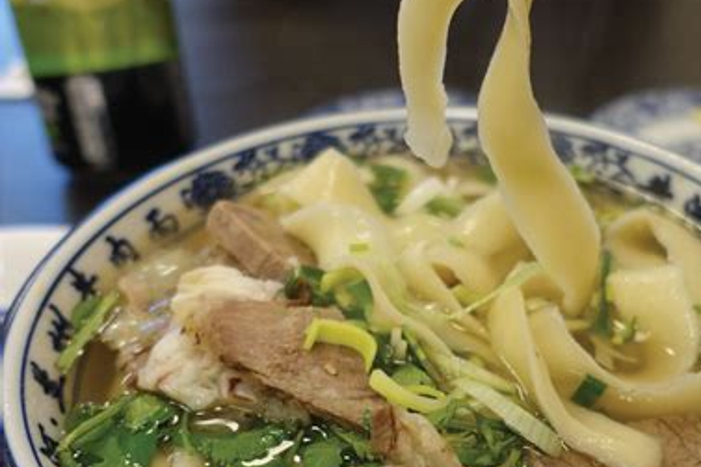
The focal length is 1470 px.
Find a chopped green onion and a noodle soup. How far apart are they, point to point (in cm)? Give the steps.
Chopped green onion: pixel (514, 415), depth ≈ 36.8 cm
Noodle soup: pixel (437, 363), depth ≈ 38.0 cm
Gap across the image ≈ 2.3 cm
Depth gap = 38.0 - 36.8 = 1.2 cm
Distance = sqrt(gap across the image^2 + depth gap^2) = sqrt(2.3^2 + 1.2^2) = 2.6 cm
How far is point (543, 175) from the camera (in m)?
0.39
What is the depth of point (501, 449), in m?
0.36
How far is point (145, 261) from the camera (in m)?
0.43
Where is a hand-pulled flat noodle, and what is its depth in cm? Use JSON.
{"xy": [506, 75], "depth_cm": 38.1}
